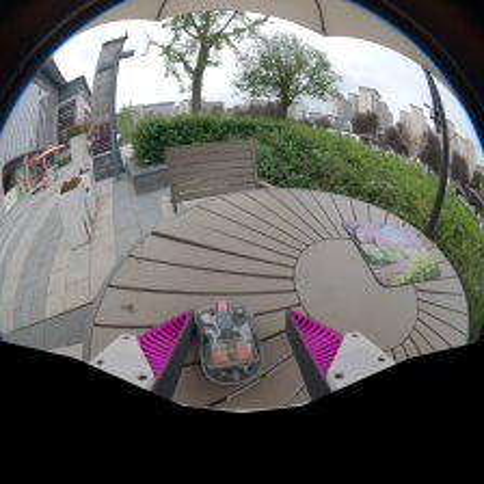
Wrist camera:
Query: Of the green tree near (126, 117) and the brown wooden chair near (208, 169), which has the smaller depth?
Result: The brown wooden chair.
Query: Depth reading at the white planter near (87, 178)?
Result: Approximately 201.2 centimetres.
